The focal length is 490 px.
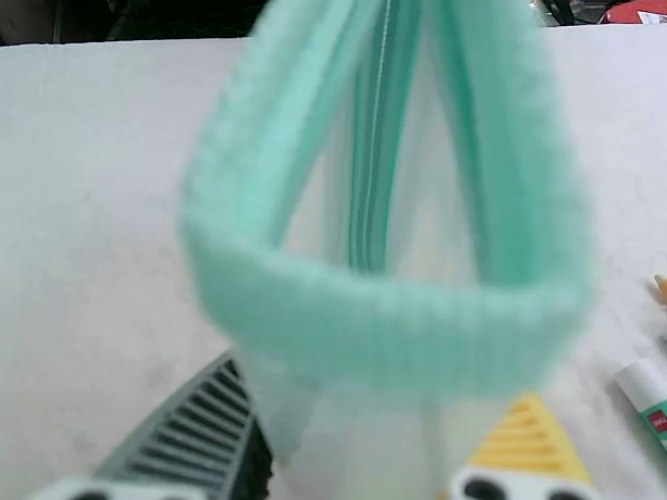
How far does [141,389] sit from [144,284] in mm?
61

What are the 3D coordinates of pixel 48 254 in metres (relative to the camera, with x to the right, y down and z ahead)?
(-0.163, 0.003, 0.282)

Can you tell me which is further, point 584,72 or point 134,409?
point 584,72

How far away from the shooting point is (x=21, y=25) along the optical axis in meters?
0.930

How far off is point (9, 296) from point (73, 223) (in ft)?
0.179

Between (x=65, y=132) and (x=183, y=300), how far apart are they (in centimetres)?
16.6

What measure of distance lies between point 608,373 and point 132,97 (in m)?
0.359

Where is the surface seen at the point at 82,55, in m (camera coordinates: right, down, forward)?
(-0.198, -0.153, 0.389)

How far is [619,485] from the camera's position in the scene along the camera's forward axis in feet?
0.741

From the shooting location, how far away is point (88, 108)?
0.356 m

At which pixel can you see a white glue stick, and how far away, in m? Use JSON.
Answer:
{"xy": [651, 394], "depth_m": 0.241}

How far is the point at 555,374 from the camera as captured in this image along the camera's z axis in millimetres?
256

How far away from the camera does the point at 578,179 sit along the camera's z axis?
1.111 feet

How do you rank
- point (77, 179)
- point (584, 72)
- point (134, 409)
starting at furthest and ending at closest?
point (584, 72) → point (77, 179) → point (134, 409)

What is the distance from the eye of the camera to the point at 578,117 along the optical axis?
38.2 cm

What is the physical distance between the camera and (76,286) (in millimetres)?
271

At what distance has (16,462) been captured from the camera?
21.8 centimetres

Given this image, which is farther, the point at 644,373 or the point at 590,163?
the point at 590,163
